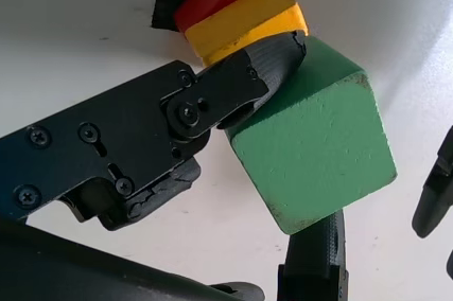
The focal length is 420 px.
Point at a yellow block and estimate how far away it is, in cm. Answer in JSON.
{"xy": [265, 13], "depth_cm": 17.9}
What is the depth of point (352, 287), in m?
0.449
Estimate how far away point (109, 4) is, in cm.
23.7
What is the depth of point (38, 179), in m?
0.076
